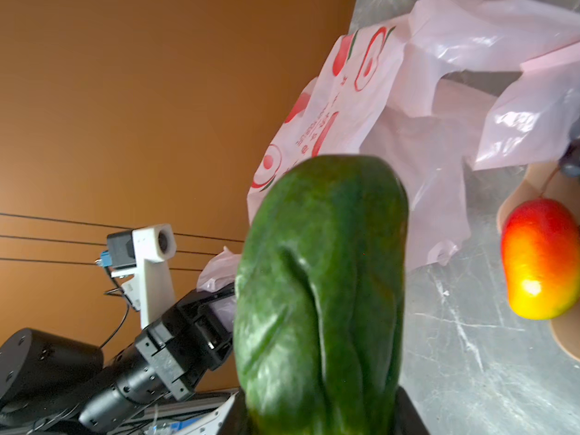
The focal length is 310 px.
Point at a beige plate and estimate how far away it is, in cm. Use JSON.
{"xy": [576, 340], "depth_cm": 21.9}
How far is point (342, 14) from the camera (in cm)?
70.0
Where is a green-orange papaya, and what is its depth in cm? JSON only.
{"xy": [319, 292], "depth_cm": 7.0}
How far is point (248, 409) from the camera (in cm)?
8.1
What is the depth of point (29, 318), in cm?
56.6
